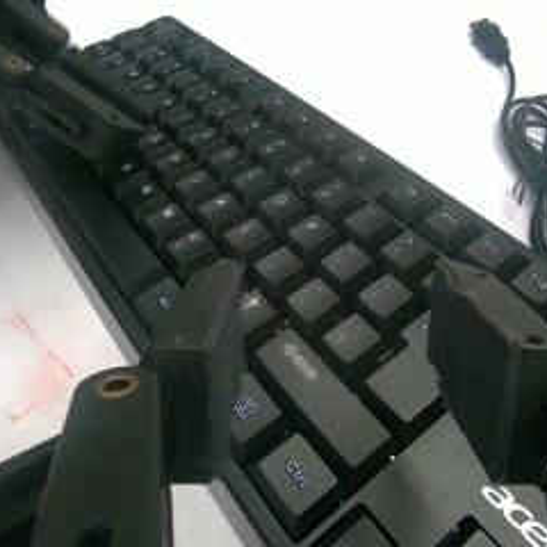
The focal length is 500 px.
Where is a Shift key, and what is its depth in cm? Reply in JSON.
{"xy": [349, 438], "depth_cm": 13.4}
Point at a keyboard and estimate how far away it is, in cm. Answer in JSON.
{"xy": [251, 185], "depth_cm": 19.9}
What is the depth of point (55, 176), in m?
0.22
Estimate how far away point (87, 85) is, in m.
0.22
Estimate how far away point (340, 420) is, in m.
0.14
